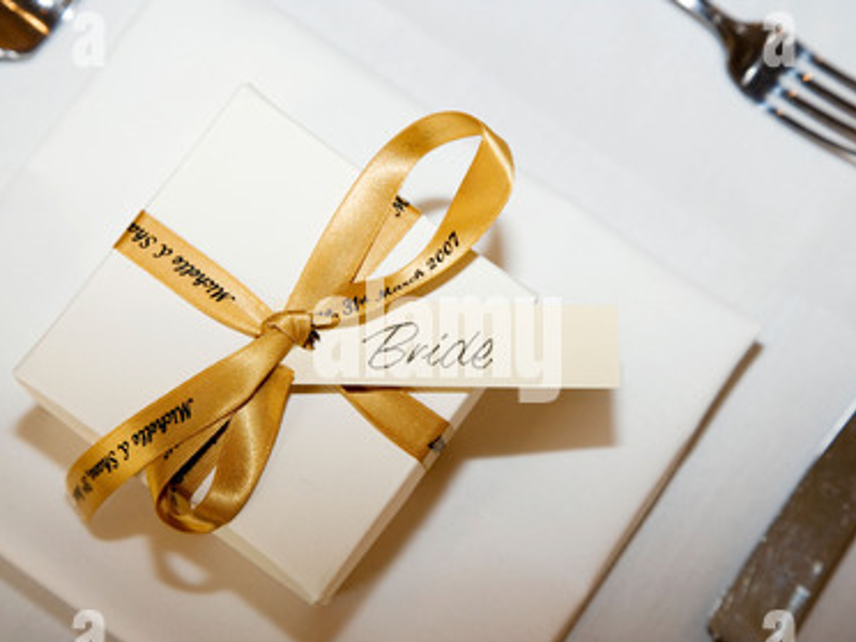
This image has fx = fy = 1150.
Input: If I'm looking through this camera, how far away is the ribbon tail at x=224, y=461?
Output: The depth is 28.9 cm.
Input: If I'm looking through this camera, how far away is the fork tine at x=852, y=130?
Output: The depth is 33.9 cm.
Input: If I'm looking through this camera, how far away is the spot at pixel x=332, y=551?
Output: The depth is 28.7 cm.
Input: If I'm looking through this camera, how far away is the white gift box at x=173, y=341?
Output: The depth is 29.1 cm.
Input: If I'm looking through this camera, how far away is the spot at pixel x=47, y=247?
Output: The depth is 31.0 cm.
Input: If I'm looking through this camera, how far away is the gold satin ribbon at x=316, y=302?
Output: The depth is 29.0 cm.
